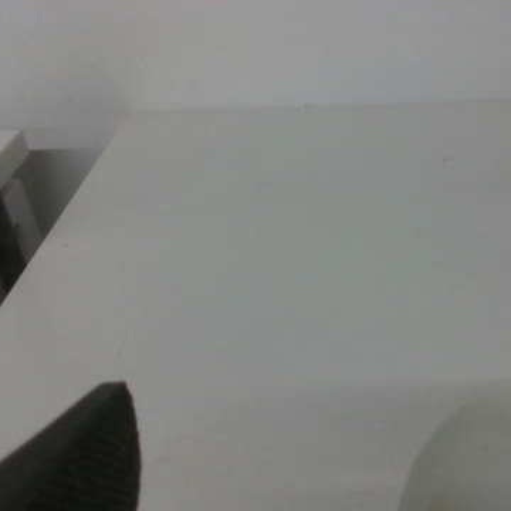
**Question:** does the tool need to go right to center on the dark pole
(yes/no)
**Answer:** no

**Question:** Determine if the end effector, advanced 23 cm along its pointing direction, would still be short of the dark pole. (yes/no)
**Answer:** yes

